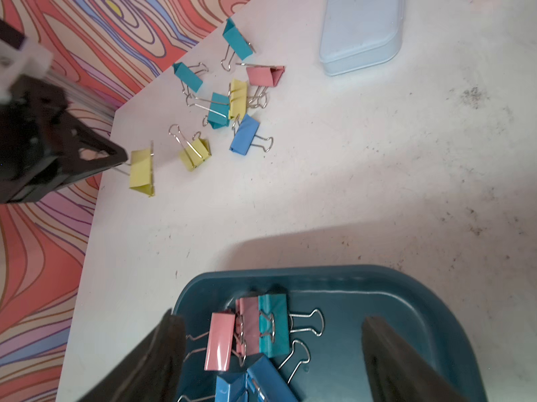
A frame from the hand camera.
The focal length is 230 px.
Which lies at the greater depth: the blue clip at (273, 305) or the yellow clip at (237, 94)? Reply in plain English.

Checking the blue clip at (273, 305) against the yellow clip at (237, 94), the farther from the camera turns out to be the yellow clip.

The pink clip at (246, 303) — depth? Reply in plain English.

The pink clip at (246, 303) has a depth from the camera of 24.1 cm.

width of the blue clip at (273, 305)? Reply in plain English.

In reality, the blue clip at (273, 305) is 2.9 cm wide.

